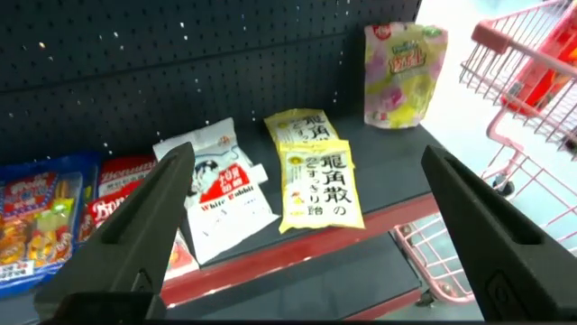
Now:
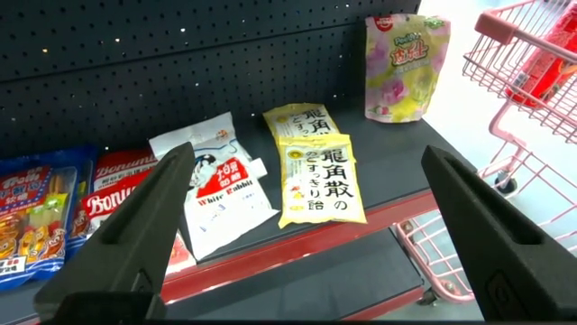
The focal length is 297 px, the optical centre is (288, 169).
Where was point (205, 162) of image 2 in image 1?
[207, 168]
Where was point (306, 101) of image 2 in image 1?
[306, 107]
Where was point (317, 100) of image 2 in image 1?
[317, 106]
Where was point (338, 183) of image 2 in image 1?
[337, 189]
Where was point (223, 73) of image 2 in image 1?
[225, 80]
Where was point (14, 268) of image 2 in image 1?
[24, 272]
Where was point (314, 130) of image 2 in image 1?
[313, 136]
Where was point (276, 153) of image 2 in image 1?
[277, 159]
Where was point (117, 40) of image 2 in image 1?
[122, 49]
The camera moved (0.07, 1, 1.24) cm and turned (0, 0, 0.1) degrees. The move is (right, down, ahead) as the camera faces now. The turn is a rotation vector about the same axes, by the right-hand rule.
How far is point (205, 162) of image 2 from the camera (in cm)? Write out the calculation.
Match in image 1: (207, 168)
Lens distortion: small
Without the rotation = (207, 168) rotated by (0, 0, -0.1) degrees = (207, 168)
Parallax in y = 168 - 162 = 6 px, too small to triangulate
Estimated depth ~ 47.7 cm
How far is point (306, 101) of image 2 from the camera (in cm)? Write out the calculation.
Match in image 1: (306, 107)
Lens distortion: small
Without the rotation = (306, 107) rotated by (0, 0, -0.1) degrees = (306, 107)
Parallax in y = 107 - 101 = 6 px, too small to triangulate
Estimated depth ~ 64.9 cm
